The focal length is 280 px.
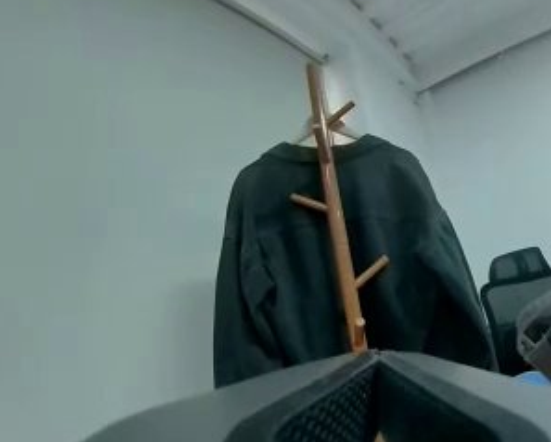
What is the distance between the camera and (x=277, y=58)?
5.114 feet

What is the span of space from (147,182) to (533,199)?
7.783 feet

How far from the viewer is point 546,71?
4.549 ft

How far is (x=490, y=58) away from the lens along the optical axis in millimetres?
1776

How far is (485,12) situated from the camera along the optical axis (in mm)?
1518

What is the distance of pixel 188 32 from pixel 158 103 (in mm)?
451

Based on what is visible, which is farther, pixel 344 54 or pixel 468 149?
pixel 468 149

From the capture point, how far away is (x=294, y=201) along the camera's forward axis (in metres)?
0.65

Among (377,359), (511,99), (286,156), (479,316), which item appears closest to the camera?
(377,359)

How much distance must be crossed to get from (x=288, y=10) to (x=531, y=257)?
213.6cm

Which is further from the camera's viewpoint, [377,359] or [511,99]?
[511,99]

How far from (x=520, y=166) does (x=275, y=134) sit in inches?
73.78

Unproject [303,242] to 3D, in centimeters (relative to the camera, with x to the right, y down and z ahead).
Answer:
(6.0, 4.8, 63.1)

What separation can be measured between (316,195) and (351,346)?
0.34 meters

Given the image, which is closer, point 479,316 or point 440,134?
point 479,316

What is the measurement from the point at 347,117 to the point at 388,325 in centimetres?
137.6

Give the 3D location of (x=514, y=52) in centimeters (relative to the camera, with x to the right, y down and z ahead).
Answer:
(196.4, -152.0, 159.6)

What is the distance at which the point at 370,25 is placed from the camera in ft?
6.02

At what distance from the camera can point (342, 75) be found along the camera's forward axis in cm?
170.8

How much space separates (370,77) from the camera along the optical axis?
176.9cm

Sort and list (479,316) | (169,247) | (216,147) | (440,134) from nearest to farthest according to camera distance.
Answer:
(479,316), (169,247), (216,147), (440,134)

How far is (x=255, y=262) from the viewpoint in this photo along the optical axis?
588mm

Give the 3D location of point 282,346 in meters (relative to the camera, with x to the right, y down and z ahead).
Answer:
(0.006, 0.256, 0.566)
